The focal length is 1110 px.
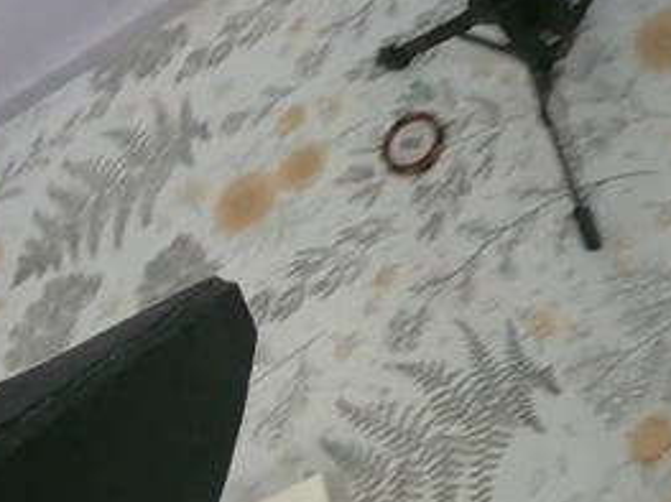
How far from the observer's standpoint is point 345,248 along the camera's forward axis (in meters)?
0.608

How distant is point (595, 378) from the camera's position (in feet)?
1.626

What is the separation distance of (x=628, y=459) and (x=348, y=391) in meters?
0.154

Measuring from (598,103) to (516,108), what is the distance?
1.86 inches

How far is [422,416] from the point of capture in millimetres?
538

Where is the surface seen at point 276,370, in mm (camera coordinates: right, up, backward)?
(-27, -61, -598)

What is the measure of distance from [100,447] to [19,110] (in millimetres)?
743

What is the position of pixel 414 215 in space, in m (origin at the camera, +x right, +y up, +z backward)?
(0.043, 0.019, -0.591)

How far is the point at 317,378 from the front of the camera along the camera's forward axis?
58.2cm

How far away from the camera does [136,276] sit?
68.5cm

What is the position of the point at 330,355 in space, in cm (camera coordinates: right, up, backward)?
(0.0, -5.3, -58.4)

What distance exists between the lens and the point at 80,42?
2.652 feet

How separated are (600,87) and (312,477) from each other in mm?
243

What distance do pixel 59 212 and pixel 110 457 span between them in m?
0.653

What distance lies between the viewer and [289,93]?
684 millimetres

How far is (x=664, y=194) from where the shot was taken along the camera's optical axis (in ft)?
1.687

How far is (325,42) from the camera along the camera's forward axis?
2.248 ft
